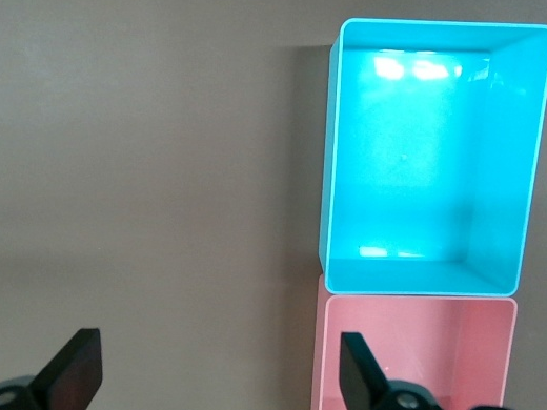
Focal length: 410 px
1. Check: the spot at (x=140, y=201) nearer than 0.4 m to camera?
No
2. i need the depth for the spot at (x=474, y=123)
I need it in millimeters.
575 mm
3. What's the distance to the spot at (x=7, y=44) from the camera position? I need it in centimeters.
51.2 cm
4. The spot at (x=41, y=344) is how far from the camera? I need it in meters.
0.600 m
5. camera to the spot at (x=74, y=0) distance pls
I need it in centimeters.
50.6 cm
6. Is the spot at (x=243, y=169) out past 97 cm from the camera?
No
